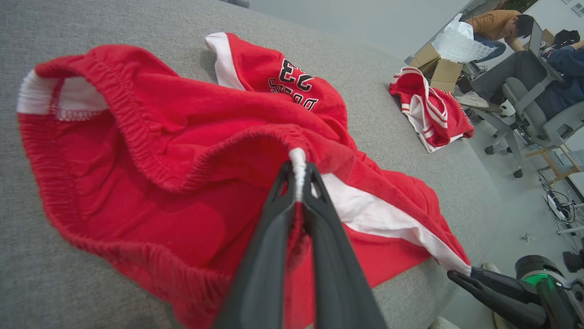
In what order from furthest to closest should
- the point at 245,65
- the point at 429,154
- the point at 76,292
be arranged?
the point at 429,154 → the point at 245,65 → the point at 76,292

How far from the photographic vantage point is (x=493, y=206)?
0.410 m

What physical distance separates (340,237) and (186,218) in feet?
0.362

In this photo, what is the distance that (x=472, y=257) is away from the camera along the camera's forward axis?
30.4cm

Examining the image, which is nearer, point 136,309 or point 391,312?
point 136,309

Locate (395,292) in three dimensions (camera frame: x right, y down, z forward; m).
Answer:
(0.097, 0.120, 0.212)

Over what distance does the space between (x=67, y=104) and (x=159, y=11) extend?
0.492 ft

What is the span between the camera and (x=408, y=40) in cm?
100.6

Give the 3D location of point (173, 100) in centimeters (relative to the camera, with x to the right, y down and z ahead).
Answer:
(-8.3, -4.5, 15.5)

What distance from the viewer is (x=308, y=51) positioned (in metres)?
0.322

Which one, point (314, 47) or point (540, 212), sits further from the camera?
point (540, 212)

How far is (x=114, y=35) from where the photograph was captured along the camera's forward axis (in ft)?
0.587

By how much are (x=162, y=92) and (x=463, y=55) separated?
1.587 meters

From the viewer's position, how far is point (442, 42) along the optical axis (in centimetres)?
118.4

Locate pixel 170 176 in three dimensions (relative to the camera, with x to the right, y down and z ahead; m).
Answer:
(-0.077, 0.008, 0.143)

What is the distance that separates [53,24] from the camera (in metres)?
0.157

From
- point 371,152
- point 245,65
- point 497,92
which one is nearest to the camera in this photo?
point 245,65

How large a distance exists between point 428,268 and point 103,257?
29.1 cm

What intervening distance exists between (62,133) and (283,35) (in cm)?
27.8

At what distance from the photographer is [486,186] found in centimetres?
43.0

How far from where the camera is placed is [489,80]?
5.383 feet

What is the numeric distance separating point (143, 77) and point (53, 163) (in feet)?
0.242

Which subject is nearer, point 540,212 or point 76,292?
point 76,292
